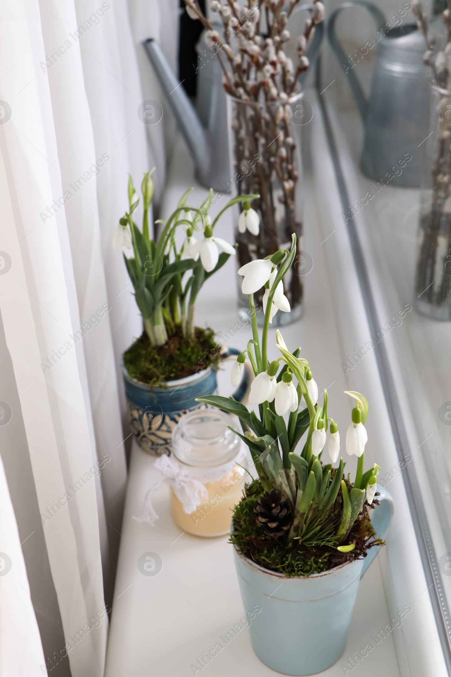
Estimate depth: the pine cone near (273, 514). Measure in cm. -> 62 cm
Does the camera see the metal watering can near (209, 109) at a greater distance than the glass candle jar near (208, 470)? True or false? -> true
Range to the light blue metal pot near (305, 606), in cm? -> 62 cm
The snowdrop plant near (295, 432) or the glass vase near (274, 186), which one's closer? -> the snowdrop plant
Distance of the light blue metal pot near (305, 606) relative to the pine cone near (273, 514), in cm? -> 6 cm
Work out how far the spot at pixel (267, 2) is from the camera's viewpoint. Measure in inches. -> 32 in
